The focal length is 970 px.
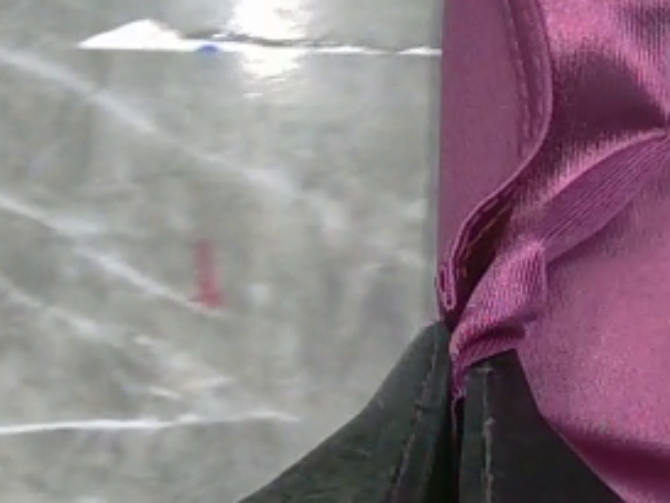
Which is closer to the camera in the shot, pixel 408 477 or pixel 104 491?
pixel 408 477

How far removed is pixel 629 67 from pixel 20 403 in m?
0.144

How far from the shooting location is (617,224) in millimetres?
185

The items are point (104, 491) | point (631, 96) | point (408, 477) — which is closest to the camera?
point (408, 477)

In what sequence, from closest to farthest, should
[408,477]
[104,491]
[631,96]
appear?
[408,477] → [631,96] → [104,491]

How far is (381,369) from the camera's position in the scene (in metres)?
0.202

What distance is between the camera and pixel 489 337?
5.45 inches

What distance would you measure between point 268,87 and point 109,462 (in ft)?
0.283

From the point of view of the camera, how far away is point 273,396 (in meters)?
0.207

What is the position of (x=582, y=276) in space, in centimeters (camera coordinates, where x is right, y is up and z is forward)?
(4.9, -0.5, 18.7)

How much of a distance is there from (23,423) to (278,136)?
0.082 metres

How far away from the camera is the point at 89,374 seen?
21.4 centimetres

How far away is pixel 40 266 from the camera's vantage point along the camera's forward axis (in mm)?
215

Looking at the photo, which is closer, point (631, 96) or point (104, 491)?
point (631, 96)

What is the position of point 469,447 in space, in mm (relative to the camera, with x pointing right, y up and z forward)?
(14, -20, 96)

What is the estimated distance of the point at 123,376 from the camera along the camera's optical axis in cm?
21.3

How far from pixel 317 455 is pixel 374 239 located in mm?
107

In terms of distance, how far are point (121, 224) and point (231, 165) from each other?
2.6 centimetres

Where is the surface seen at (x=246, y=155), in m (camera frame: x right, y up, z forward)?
(-0.018, 0.020, 0.205)

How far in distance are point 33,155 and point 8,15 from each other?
0.097 ft

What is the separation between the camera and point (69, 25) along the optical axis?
0.210 m

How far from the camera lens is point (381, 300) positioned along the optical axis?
201mm
